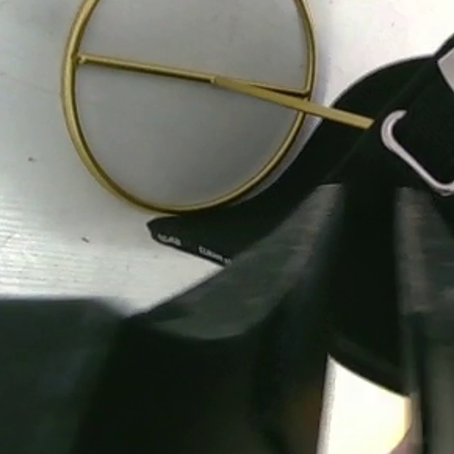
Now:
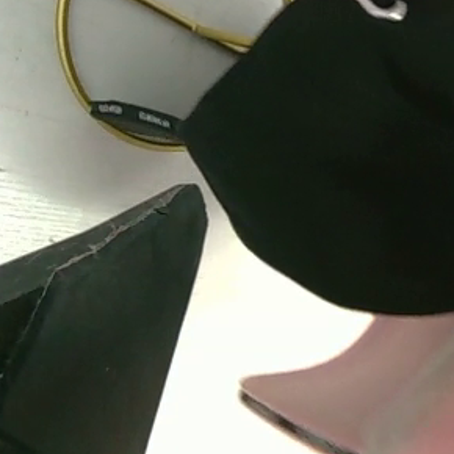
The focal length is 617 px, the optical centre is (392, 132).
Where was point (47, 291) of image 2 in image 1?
on the gripper
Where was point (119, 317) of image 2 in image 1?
on the gripper
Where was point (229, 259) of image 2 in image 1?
hidden
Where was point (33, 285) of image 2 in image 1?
on the gripper
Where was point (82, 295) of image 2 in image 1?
on the gripper
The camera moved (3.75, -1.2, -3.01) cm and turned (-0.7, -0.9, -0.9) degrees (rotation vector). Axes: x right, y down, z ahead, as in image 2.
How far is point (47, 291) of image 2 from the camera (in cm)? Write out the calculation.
In image 1: it moves with the camera, so can't triangulate
Estimated depth ≈ 8.5 cm
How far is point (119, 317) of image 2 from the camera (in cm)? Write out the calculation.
In image 1: it moves with the camera, so can't triangulate
Estimated depth ≈ 10.5 cm
